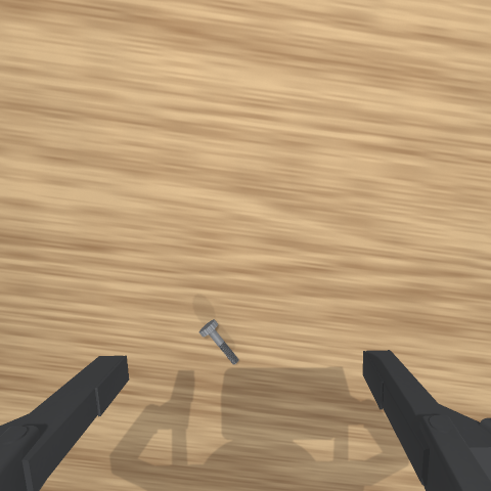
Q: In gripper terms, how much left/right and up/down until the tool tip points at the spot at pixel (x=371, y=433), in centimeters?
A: 9.0 cm to the right, then 13.7 cm down
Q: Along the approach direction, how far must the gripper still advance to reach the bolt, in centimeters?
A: ~11.7 cm
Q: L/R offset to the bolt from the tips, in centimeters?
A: 3.1 cm to the left
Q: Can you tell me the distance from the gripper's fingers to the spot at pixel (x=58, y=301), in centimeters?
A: ~20.2 cm
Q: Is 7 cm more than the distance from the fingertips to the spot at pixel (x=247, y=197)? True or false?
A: False
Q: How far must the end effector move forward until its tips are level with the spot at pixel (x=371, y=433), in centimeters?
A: ~12.4 cm
